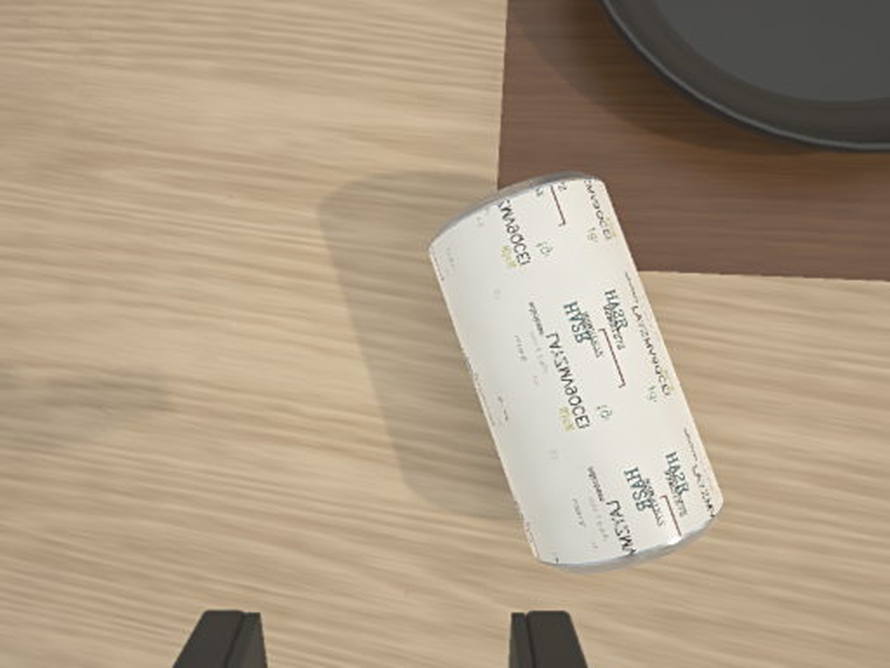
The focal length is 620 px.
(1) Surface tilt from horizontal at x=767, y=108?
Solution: Approx. 24°
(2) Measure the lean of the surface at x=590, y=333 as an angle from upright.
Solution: Approx. 78°
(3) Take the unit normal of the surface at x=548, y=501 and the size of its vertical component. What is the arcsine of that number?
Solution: Approx. 47°
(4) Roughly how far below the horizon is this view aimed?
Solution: Approx. 83°
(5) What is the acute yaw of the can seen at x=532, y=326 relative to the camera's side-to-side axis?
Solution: Approx. 71°
